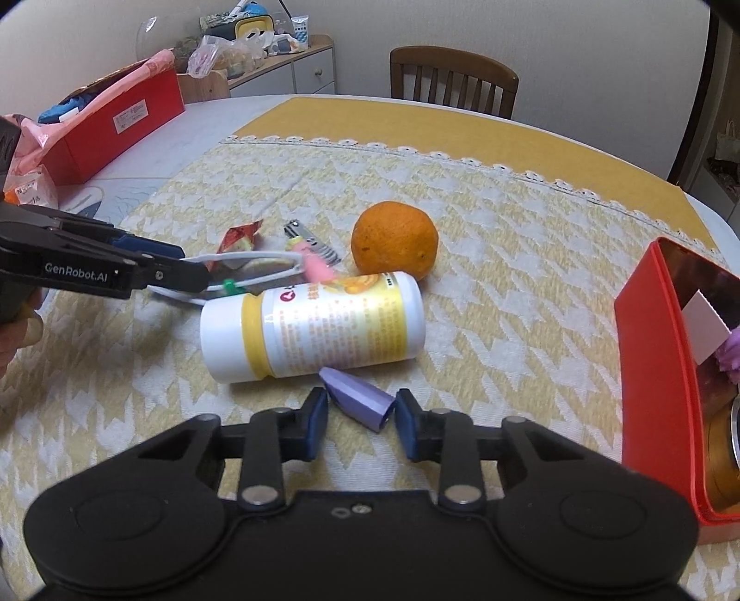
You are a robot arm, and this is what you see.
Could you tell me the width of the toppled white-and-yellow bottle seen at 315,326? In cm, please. It measures about 4.2 cm.
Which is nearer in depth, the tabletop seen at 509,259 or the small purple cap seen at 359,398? Should be the small purple cap.
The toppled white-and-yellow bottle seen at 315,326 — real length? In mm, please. around 107 mm
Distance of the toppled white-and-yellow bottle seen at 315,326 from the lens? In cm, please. Roughly 15.4 cm from the viewpoint.
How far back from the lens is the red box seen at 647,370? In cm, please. I'd estimate 14.2 cm.
